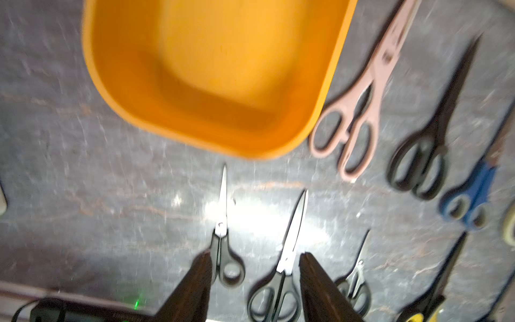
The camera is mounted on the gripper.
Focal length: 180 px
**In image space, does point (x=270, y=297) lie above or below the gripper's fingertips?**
Below

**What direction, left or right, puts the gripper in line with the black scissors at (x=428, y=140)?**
right

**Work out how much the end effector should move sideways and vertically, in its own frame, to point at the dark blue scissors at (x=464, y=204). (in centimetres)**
right: 25.6; down: 5.7

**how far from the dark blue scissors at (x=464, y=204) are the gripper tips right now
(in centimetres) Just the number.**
28.5

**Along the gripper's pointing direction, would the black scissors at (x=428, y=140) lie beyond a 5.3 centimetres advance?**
Yes

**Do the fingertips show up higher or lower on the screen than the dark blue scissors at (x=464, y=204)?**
Lower

